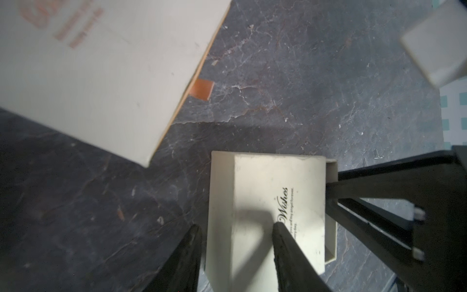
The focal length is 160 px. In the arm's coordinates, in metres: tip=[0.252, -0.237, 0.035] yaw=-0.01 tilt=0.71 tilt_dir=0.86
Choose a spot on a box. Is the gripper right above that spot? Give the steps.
Box: at (265, 189)
Spot straight below the gripper: (235, 234)
Offset right in the image ≈ 0.014 m
Offset up in the image ≈ 0.025 m
Image right, in the arm's axes = (cos(yaw), sin(yaw)) = (cos(-0.01), sin(-0.01)) = (1.000, -0.010)
Image up, in the arm's axes = (-sin(yaw), cos(yaw)) = (0.010, 1.000)
Move = offset right × image right + offset up × image up = 0.014 × (1.000, -0.010) + 0.025 × (0.010, 1.000) = (0.014, 0.025) m
Target = tip + move = (0.252, -0.237) + (0.014, 0.025) = (0.266, -0.212) m
Distance to move = √(0.014² + 0.025²) = 0.029 m
Lined up (within 0.02 m)? 0.029 ≥ 0.02, so no
